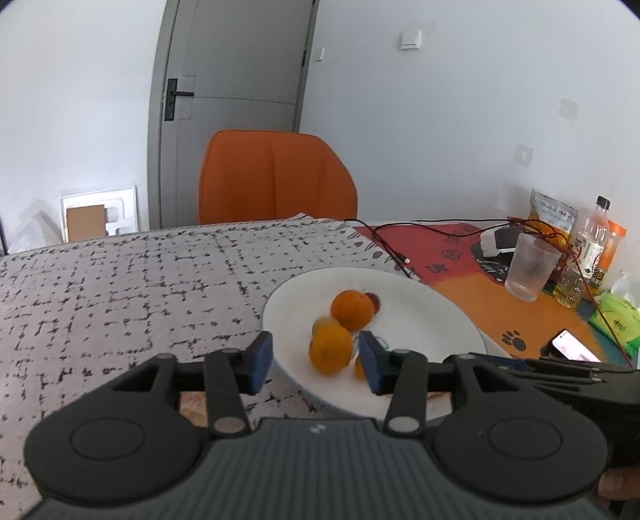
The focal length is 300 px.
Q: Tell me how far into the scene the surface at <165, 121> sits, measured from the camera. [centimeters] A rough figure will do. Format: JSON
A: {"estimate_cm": 127}
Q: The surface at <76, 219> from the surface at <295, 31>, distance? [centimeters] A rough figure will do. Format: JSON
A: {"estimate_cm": 163}
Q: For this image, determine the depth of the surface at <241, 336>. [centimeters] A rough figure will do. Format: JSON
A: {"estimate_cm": 27}
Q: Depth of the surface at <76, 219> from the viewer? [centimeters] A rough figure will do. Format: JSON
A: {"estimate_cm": 119}
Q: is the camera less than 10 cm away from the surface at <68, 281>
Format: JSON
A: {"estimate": false}
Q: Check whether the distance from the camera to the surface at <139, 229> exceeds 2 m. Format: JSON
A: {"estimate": false}
